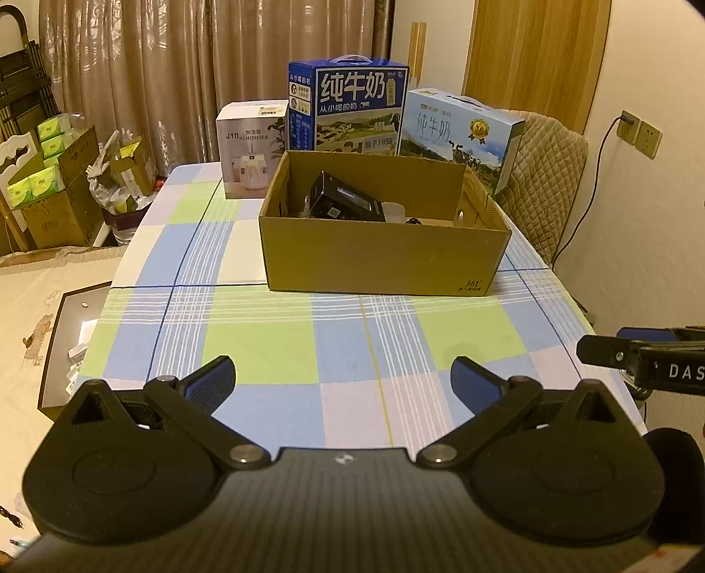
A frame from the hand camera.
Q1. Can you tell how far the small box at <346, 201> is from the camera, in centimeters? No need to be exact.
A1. 51 centimeters

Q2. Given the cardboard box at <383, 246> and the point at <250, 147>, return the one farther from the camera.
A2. the point at <250, 147>

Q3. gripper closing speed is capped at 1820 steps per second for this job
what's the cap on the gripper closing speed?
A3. it's capped at 1820 steps per second.

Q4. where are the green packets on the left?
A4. in a cardboard box

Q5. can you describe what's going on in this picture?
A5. a black robot gripper is facing a table with a checked cloth, where an open cardboard box holds a black item and some other bits. a few printed cartons stand behind it. further back there are shiny curtains, a quilted chair and some clutter on the floor to the left.

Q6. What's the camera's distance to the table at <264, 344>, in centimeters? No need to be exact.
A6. 40 centimeters

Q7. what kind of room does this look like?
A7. a room in a home

